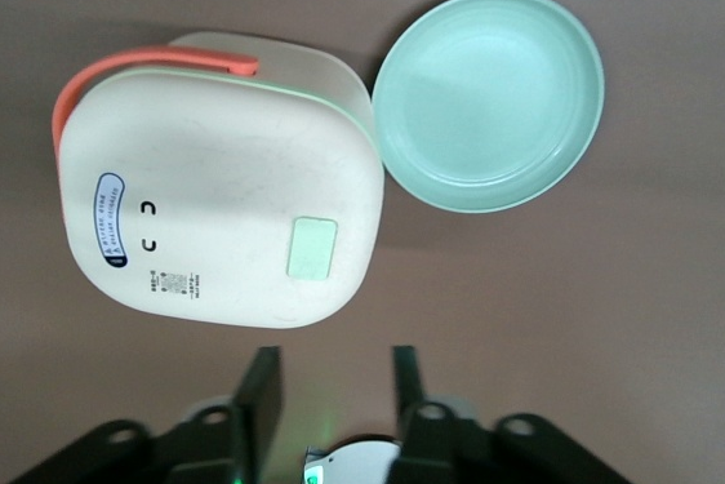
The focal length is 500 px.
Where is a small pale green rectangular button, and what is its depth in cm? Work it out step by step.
Pixel: (311, 247)
Edge pixels: (290, 245), (332, 252)
Apparent size = √((332 − 290)² + (252 − 245)²) = 43 px
Real size ≈ 2.5 cm
Depth = focal length × real size / apparent size = 500 × 2.5 / 43 = 29.1 cm
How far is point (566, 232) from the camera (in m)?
0.513
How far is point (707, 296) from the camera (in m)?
0.558
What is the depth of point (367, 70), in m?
0.427
